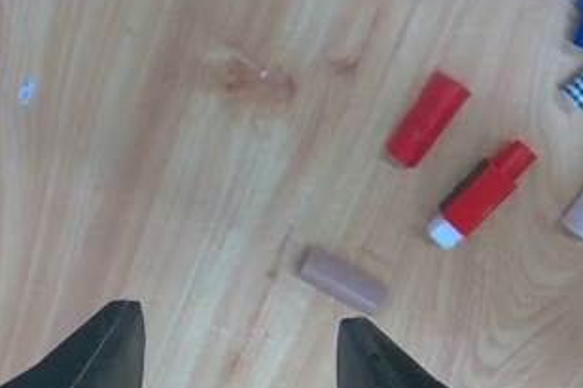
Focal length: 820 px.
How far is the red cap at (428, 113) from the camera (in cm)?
25.4
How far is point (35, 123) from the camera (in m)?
0.291
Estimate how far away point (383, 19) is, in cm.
26.1
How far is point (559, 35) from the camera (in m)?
0.253
